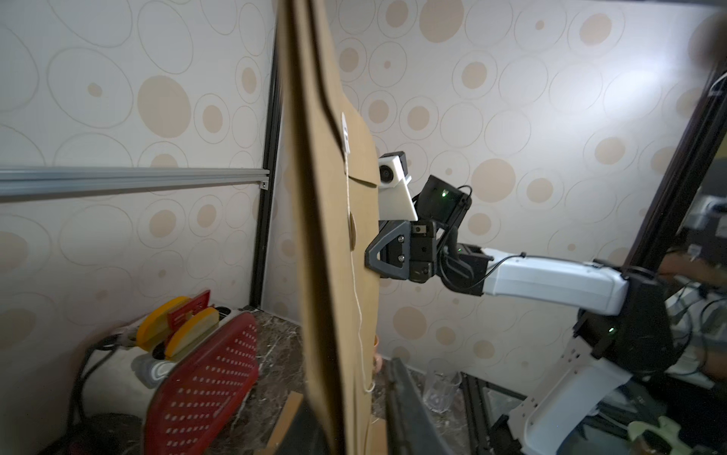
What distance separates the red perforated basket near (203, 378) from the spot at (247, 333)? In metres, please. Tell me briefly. Between the red perforated basket near (203, 378) and the spot at (247, 333), the distance is 0.116 m.
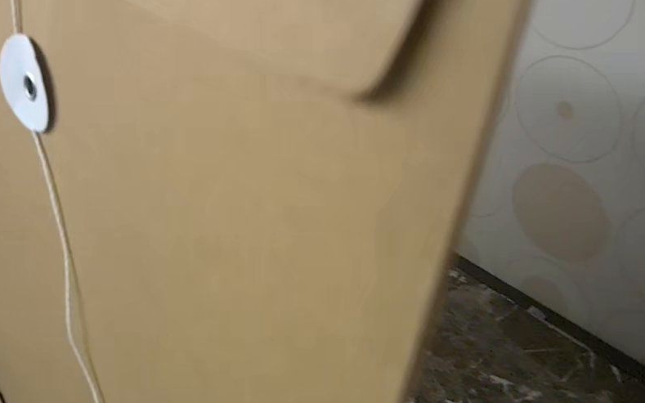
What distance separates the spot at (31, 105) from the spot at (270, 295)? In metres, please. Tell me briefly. Between the spot at (31, 105) and the spot at (270, 295), the distance is 0.089 m.
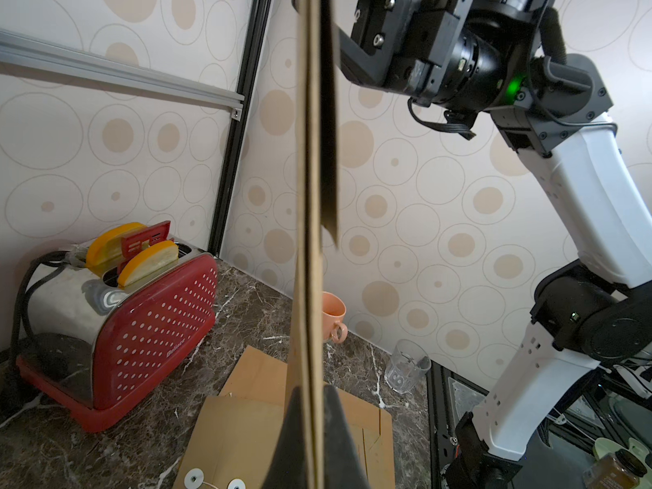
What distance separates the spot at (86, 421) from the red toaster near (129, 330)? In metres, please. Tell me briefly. Between the spot at (86, 421) and the red toaster near (129, 330), the distance is 0.139 m.
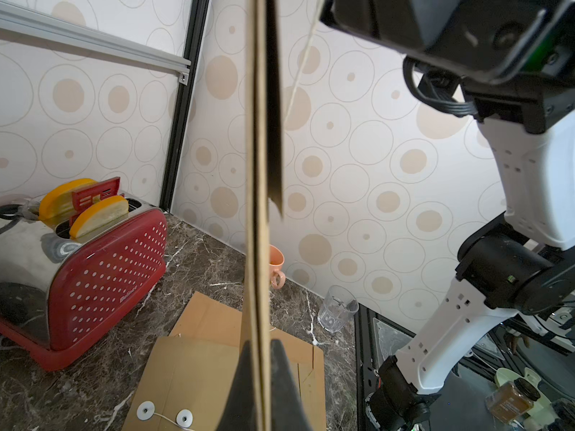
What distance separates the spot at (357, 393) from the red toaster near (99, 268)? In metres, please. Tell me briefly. Between the spot at (357, 393) and the red toaster near (99, 268), the distance is 0.560 m.
